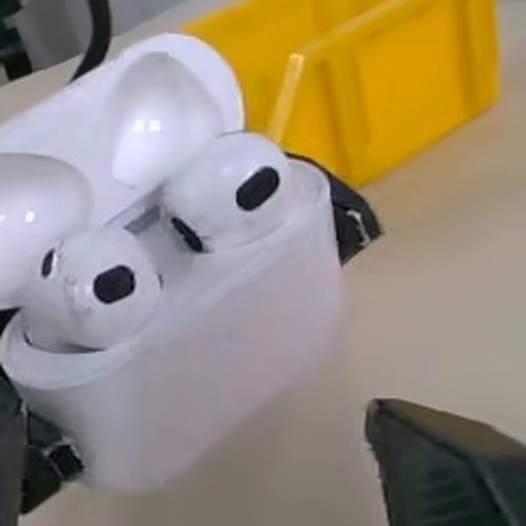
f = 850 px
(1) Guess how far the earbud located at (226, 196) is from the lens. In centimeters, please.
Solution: Roughly 11.9 centimeters
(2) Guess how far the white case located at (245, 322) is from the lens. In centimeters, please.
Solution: Roughly 12.2 centimeters
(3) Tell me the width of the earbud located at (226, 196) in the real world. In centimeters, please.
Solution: Roughly 1.9 centimeters
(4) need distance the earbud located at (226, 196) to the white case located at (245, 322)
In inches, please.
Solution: Roughly 0.7 inches
